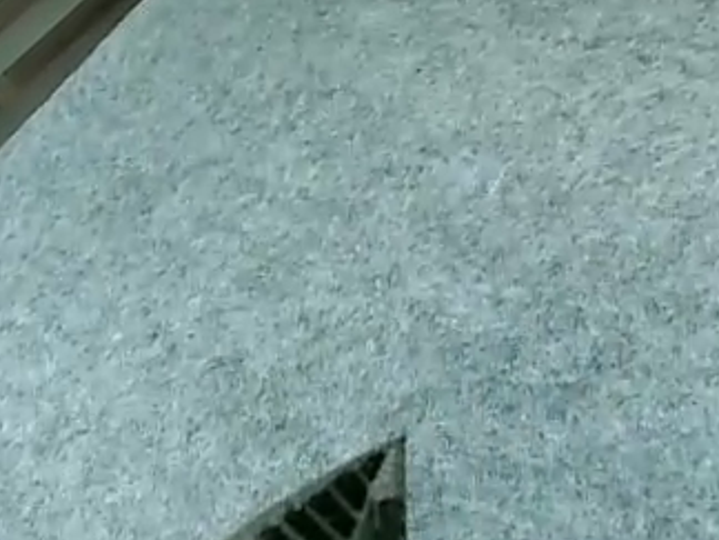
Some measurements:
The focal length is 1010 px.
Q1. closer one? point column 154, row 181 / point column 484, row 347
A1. point column 484, row 347

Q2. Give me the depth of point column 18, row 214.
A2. about 331 millimetres

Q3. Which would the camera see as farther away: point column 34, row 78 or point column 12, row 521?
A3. point column 34, row 78

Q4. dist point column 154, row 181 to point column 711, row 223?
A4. about 167 millimetres

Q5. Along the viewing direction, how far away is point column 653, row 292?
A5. about 208 millimetres

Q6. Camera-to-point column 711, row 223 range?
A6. about 213 millimetres

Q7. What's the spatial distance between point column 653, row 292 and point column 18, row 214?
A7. about 211 millimetres

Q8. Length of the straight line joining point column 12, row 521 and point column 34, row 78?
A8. about 235 millimetres

